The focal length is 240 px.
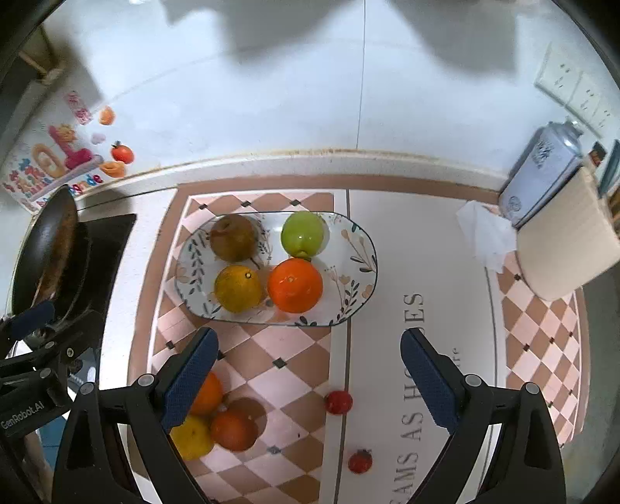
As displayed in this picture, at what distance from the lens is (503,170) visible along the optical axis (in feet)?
1.062

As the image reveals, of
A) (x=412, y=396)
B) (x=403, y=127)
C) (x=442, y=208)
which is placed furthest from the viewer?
(x=442, y=208)

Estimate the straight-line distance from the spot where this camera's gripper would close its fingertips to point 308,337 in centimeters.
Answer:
17.0

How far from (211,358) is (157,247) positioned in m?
0.353

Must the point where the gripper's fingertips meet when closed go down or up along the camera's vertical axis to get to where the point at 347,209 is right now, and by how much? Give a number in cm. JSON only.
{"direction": "up", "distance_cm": 12.0}

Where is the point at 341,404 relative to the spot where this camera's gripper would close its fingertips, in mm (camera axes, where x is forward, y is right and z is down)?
(103, 36, 121)

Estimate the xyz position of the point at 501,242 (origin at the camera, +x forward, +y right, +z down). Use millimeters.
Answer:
(310, 329, -36)

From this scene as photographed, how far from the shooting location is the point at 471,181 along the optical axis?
36.0 centimetres

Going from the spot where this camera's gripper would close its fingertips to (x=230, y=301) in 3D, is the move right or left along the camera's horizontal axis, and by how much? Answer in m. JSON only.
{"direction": "left", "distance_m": 0.091}

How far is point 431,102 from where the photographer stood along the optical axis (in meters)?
0.246

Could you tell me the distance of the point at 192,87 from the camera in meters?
0.238

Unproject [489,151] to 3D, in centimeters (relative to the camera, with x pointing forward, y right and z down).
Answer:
(29.7, 31.6, -19.6)

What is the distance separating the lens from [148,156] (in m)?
0.352

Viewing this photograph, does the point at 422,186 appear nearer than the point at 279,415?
No

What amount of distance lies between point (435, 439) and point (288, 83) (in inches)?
19.81

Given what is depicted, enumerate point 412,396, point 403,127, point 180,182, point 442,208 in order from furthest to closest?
point 180,182 > point 442,208 > point 403,127 > point 412,396

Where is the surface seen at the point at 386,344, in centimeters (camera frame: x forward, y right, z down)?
(27.8, 9.8, 10.2)

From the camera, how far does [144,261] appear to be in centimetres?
35.5

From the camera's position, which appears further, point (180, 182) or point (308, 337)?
point (180, 182)

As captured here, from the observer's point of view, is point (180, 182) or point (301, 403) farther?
point (180, 182)

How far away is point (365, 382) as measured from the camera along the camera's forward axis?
0.857 feet

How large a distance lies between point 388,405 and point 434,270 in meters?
0.196

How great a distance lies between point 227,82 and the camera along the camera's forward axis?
9.44 inches

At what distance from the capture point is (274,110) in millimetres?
290

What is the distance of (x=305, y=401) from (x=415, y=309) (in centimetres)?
18.4

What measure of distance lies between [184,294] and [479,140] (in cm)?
51.6

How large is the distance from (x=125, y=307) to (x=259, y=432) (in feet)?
0.990
